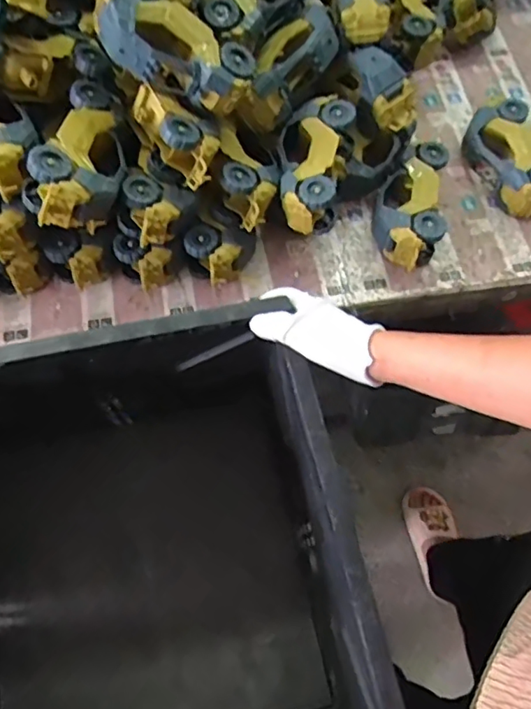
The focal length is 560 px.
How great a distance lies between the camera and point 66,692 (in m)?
0.662

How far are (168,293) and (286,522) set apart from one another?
33.9 centimetres

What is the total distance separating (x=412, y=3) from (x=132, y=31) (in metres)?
0.365

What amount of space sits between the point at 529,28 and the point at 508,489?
2.947 ft

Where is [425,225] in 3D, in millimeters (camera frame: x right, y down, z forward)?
(184, -148, 641)

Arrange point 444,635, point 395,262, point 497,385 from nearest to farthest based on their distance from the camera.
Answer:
point 497,385, point 395,262, point 444,635

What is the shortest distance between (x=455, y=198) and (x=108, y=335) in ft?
1.554

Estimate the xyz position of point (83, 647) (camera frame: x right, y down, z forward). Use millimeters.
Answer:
(-219, 352, 673)

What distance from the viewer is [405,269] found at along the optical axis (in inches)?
26.38

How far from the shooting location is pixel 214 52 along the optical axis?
546 mm

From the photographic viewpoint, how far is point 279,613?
2.300 ft

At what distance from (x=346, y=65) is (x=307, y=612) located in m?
0.663

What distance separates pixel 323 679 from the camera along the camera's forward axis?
2.250 ft

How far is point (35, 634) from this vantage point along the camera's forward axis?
67.5cm

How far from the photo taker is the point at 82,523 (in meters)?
0.706

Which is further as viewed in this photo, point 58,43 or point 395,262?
point 395,262

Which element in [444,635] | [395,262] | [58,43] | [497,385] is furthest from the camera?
[444,635]

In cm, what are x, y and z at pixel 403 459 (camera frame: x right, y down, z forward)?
(31.4, 23.8, 127.4)

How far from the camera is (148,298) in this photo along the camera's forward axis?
659 mm

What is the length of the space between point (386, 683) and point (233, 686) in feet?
1.092

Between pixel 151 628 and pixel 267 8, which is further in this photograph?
pixel 151 628

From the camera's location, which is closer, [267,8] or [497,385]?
[497,385]

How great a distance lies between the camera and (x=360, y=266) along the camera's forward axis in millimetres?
683
